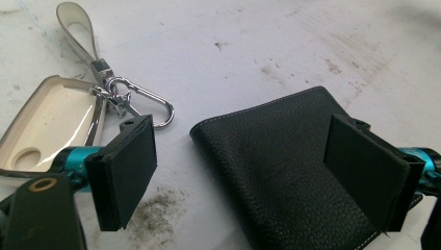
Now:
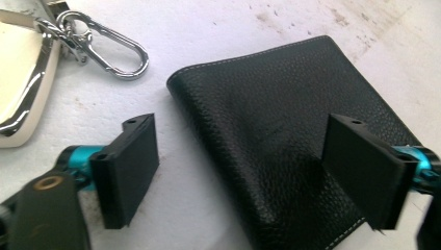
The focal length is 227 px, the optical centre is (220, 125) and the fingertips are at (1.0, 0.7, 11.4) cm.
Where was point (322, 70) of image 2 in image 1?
[318, 117]
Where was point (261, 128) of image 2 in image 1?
[268, 169]
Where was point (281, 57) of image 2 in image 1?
[282, 107]
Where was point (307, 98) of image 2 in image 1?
[306, 142]
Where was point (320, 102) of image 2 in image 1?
[317, 145]
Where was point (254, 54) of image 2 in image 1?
[260, 105]
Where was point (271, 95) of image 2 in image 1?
[276, 140]
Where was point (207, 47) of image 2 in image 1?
[221, 98]
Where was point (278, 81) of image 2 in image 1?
[280, 128]
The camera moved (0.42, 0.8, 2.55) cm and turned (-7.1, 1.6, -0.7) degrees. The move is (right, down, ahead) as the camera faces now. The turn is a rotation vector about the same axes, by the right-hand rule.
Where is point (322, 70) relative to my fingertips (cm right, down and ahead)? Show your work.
In image 1: (318, 117)
Lens distortion: small
Corrected for the turn = (318, 117) rotated by (7.1, -1.6, 0.7) degrees = (312, 90)
Parallax in y = 90 − 70 = 20 px
Pixels from centre = 90 − 125 = -35 px
Depth = (focal length × move down − pixels from centre × move ahead) ÷ parallax = (227 × 0.8 − (-35) × 2.55) ÷ 20 = (181.6 − (-89.25)) ÷ 20 = 270.85 ÷ 20 = 13.5 cm
Right of the camera = (x − centre x) × depth ÷ focal length = (322 − 220) × 13.5 ÷ 227 = 6.1 cm
Down from the camera = (y − centre y) × depth ÷ focal length = (70 − 125) × 13.5 ÷ 227 = -3.3 cm
Offset = (right, down, depth) − fingertips = (6.1, -3.3, 13.5) − (1.0, 0.7, 11.4) = (5.1, -4.0, 2.1) cm
Between the fingers? no
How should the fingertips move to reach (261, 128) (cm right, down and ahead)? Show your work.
In image 1: (268, 169)
Lens distortion: small
Corrected for the turn = (268, 169) rotated by (7.1, -1.6, 0.7) degrees = (260, 141)
Parallax in y = 141 − 128 = 13 px
Pixels from centre = 141 − 125 = 16 px
Depth = (focal length × move down − pixels from centre × move ahead) ÷ parallax = (227 × 0.8 − 16 × 2.55) ÷ 13 = (181.6 − 40.8) ÷ 13 = 140.8 ÷ 13 = 10.8 cm
Right of the camera = (x − centre x) × depth ÷ focal length = (261 − 220) × 10.8 ÷ 227 = 2.0 cm
Down from the camera = (y − centre y) × depth ÷ focal length = (128 − 125) × 10.8 ÷ 227 = 0.1 cm
Offset = (right, down, depth) − fingertips = (2.0, 0.1, 10.8) − (1.0, 0.7, 11.4) = (1.0, -0.6, -0.6) cm
Between the fingers? yes
